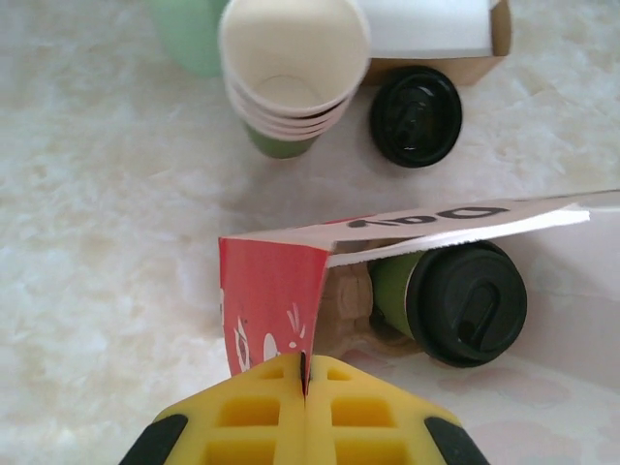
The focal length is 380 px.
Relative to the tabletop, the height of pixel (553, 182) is 0 cm.
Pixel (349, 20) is 15 cm above the tabletop.
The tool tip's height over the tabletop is 27 cm.
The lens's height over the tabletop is 37 cm.
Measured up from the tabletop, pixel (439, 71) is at 5 cm.
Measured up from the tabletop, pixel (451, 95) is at 4 cm.
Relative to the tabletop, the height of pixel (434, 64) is 5 cm.
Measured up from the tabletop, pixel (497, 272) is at 18 cm.
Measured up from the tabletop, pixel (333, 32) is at 14 cm.
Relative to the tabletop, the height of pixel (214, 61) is 3 cm.
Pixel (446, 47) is 4 cm above the tabletop.
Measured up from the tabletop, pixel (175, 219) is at 0 cm.
